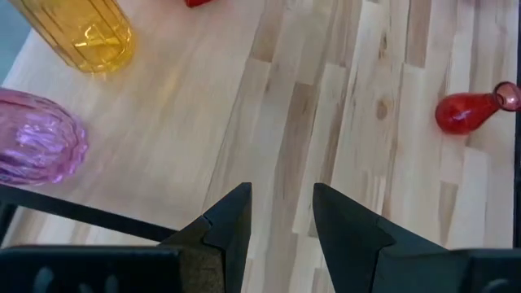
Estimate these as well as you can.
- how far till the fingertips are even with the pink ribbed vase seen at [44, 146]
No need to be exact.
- 7 centimeters.
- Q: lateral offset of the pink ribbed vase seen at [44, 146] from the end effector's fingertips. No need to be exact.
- Left: 16 centimeters.
